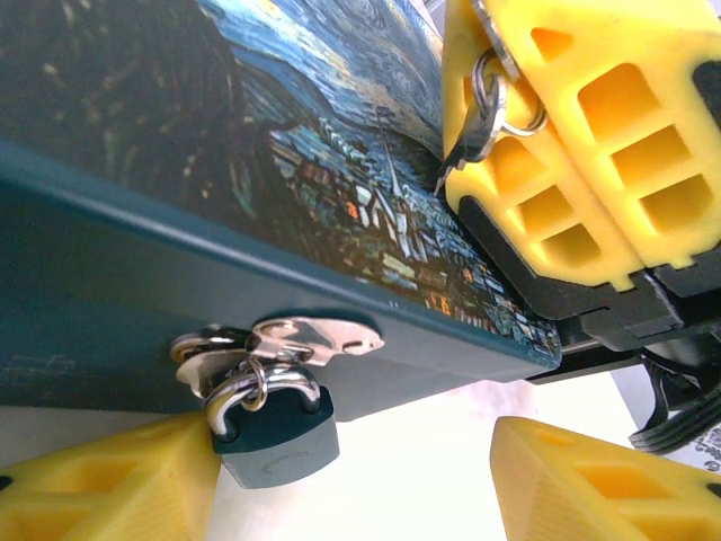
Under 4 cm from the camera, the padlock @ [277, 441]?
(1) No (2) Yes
1
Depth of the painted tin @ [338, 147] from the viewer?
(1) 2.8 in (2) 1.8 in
1
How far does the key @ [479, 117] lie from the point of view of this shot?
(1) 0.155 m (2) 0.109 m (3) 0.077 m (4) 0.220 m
3
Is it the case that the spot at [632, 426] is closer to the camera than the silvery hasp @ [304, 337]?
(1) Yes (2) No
2
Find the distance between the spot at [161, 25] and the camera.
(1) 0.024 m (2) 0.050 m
2
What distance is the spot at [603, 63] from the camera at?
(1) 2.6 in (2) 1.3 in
1
